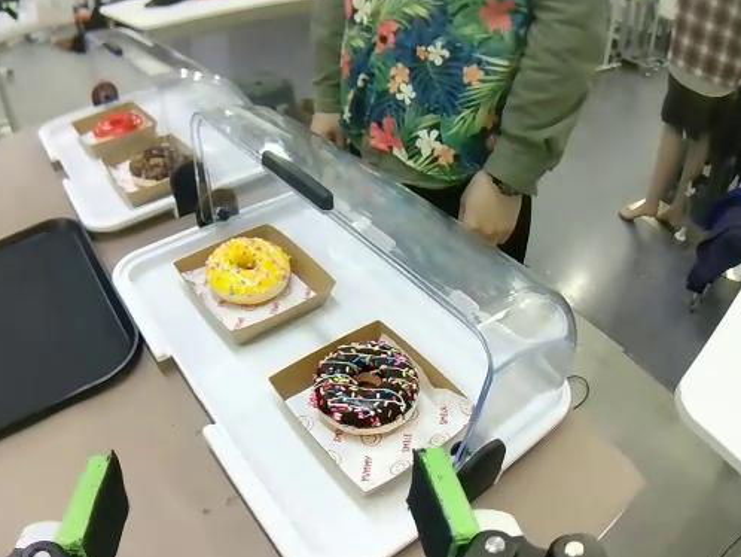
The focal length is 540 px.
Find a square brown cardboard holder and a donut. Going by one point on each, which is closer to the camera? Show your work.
Square brown cardboard holder: at (305, 267), depth ≈ 60.8 cm
Donut: at (368, 382), depth ≈ 45.9 cm
Compare the depths: 45.9 < 60.8
Answer: donut
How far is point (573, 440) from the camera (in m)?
0.445
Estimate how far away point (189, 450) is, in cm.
46.4
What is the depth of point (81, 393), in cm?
50.3
